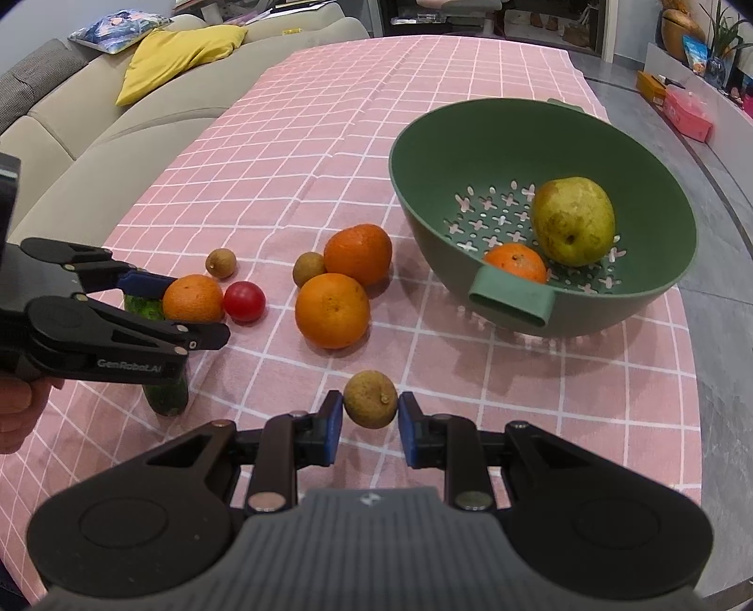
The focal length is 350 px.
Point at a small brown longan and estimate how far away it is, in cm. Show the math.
Location: (371, 400)
Edge pixels: (370, 370), (370, 429)
Span in pixels = 429 − 370 = 59 px
Real span ≈ 2.4 cm
Depth = focal length × real span / span in pixels = 350 × 2.4 / 59 = 14.2 cm
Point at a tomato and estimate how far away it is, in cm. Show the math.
Location: (244, 301)
Edge pixels: (244, 281), (244, 324)
Span in pixels = 324 − 281 = 43 px
Real span ≈ 3.0 cm
Depth = focal length × real span / span in pixels = 350 × 3.0 / 43 = 24.4 cm
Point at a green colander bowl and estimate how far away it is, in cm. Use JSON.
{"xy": [447, 155], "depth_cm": 24.0}
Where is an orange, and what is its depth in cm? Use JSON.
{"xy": [516, 261], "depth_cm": 19.0}
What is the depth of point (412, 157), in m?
0.21
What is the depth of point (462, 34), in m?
1.64
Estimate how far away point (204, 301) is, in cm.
22.4
